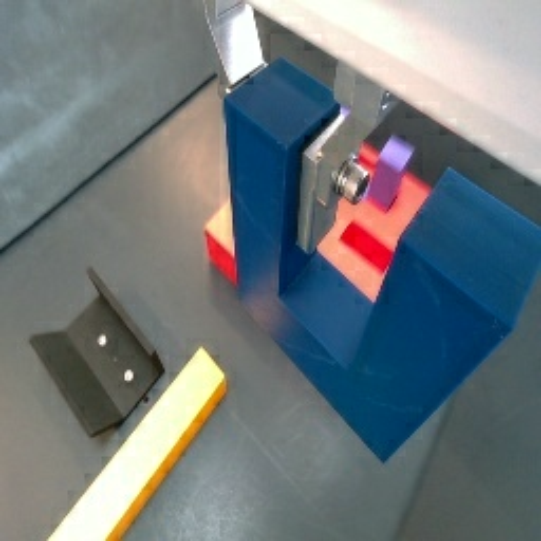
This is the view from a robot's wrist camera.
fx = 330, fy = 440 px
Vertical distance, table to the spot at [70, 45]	9.5cm
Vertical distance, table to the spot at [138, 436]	3.7cm
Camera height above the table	37.5cm
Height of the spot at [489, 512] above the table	3.8cm
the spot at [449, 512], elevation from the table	2.9cm
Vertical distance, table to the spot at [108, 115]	3.4cm
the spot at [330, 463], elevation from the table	0.0cm
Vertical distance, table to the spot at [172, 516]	0.0cm
